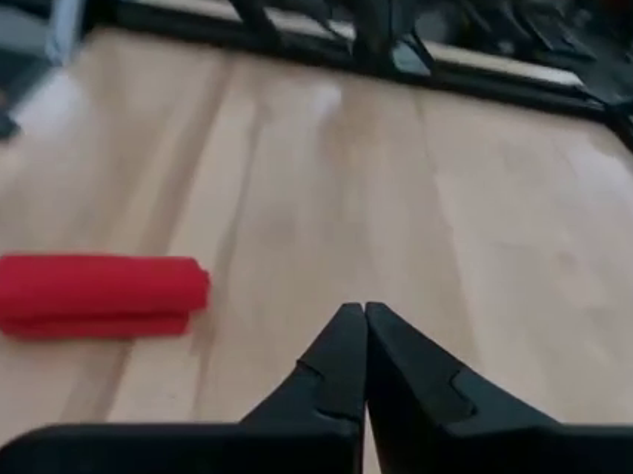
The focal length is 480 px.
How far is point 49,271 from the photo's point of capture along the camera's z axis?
279 millimetres

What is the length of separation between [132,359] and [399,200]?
278 millimetres

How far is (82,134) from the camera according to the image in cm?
44.2

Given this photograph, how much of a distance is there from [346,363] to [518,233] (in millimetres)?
430

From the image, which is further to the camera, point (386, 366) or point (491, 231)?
point (491, 231)

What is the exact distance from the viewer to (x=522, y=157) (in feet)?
1.871

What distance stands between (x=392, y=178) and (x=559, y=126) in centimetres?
31.7

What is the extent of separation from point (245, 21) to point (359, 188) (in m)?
0.313

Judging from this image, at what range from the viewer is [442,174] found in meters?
0.509

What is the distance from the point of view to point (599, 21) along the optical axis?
3.290m

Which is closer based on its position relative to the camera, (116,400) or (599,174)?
(116,400)

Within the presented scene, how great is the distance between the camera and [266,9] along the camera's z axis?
63.3 cm

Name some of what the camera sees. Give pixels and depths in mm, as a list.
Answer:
- roll (98,294): 285 mm

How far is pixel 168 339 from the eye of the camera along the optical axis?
308mm

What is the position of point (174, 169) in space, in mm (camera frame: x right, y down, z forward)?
(-127, -60, 429)

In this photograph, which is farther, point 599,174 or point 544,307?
point 599,174

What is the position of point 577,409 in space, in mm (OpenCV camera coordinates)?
(181, 120, 328)

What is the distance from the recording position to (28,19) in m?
0.586
